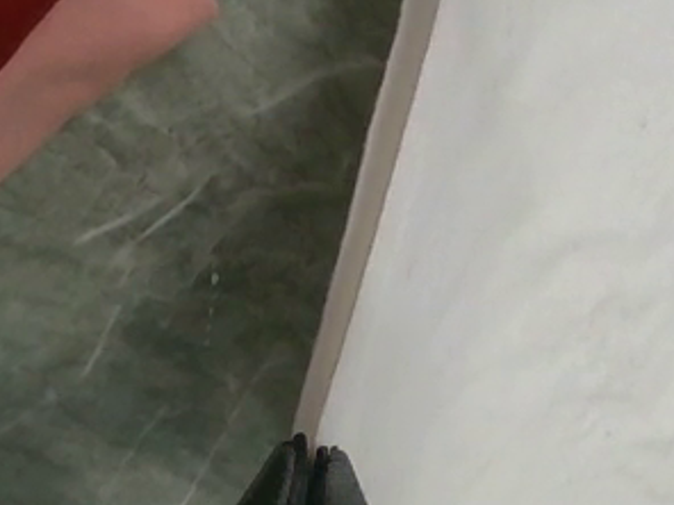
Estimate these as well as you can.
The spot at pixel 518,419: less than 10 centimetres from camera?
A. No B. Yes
A. No
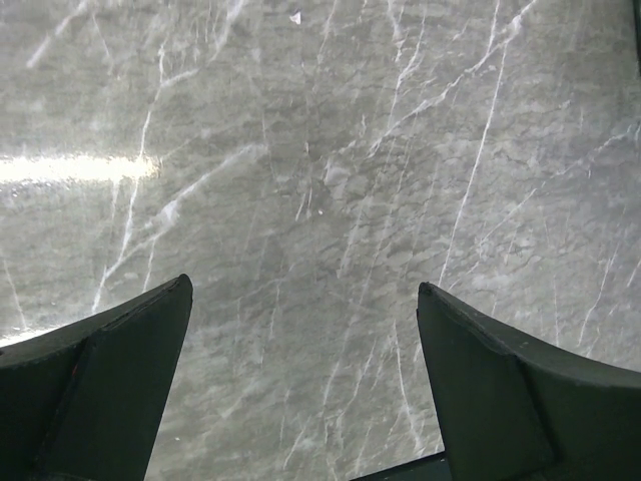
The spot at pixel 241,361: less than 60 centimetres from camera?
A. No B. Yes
B. Yes
